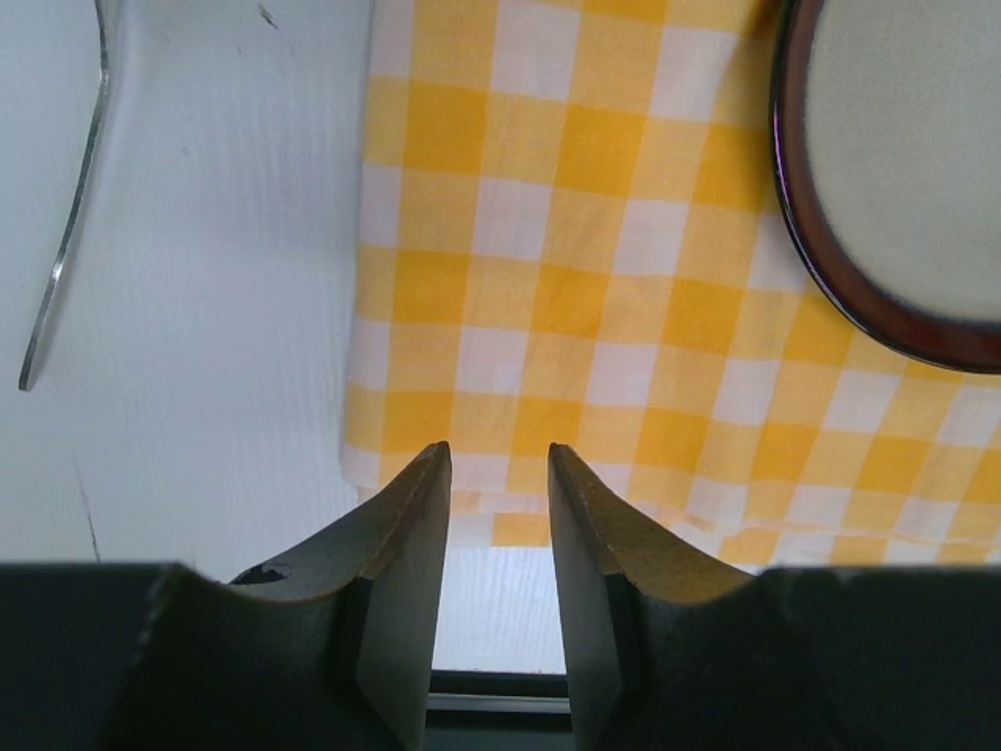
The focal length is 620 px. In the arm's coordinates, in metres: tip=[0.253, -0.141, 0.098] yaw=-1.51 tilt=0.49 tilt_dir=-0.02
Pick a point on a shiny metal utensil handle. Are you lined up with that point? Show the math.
Shiny metal utensil handle: pixel (25, 382)
Spot straight below the gripper: (489, 347)
Error right in the picture ≈ -0.174 m
Error up in the picture ≈ -0.013 m
Picture right, in the arm's axes = (cos(yaw), sin(yaw)) = (cos(-1.51), sin(-1.51)) = (0.061, -0.998)
Picture up, in the arm's axes = (-sin(yaw), cos(yaw)) = (0.998, 0.061)
Move = error right × picture right + error up × picture up = -0.174 × (0.061, -0.998) + (-0.013) × (0.998, 0.061) = (-0.024, 0.173) m
Goal = tip + move = (0.253, -0.141) + (-0.024, 0.173) = (0.229, 0.032) m
Distance to move = √((-0.024)² + 0.173²) = 0.175 m
Lined up (within 0.02 m)? 0.175 ≥ 0.02, so no
